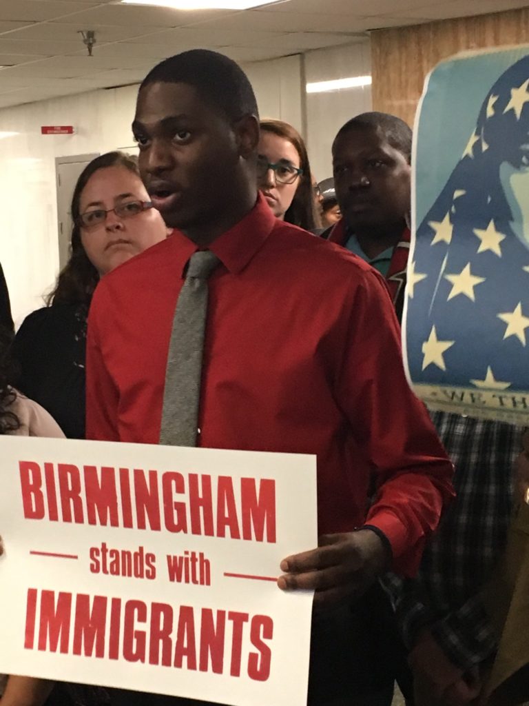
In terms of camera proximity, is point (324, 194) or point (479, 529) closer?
point (479, 529)

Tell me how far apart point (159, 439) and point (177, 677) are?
0.34 meters

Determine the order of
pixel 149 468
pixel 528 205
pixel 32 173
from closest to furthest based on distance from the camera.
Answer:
1. pixel 528 205
2. pixel 149 468
3. pixel 32 173

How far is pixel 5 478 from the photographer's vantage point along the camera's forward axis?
1.65 meters

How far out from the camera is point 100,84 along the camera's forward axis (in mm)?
11812

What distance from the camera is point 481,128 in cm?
115

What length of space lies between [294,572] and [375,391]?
0.28 meters

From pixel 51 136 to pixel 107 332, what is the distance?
39.0ft

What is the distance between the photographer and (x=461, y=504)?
2.00m

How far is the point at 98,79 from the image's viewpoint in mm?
11398

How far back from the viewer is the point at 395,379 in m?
1.53

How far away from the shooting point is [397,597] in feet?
6.67

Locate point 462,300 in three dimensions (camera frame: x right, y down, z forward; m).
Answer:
(0.21, -0.06, 1.14)

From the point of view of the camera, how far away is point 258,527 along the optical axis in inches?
58.0

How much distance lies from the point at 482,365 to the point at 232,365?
53cm

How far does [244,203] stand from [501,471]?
743 millimetres

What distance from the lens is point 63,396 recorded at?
8.23ft

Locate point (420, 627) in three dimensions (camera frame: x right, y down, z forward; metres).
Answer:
(0.29, 0.52, 2.02)

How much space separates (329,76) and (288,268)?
8.37 metres

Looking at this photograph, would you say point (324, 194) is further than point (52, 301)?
Yes

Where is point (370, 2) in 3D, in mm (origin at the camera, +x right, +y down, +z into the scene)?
(753, -2495, 7609)

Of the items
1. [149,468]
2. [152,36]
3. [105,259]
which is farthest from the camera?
[152,36]

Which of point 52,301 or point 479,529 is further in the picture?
point 52,301
